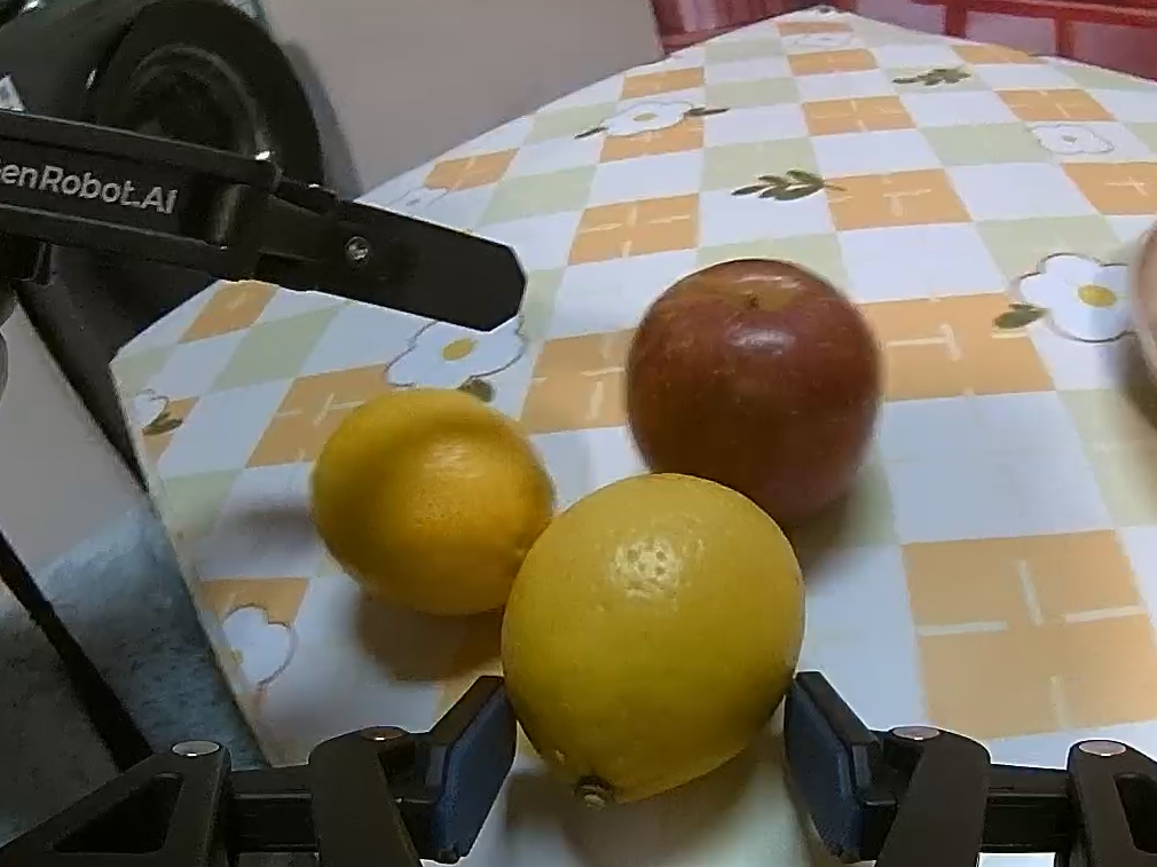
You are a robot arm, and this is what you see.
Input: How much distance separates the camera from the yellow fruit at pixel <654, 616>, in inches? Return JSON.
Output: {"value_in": 4.7}
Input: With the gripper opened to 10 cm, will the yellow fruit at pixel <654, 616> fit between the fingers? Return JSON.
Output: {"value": true}
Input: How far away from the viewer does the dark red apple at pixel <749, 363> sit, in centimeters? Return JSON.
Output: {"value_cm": 17.8}
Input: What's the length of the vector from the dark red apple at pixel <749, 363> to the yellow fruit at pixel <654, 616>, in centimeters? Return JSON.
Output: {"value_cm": 7.6}
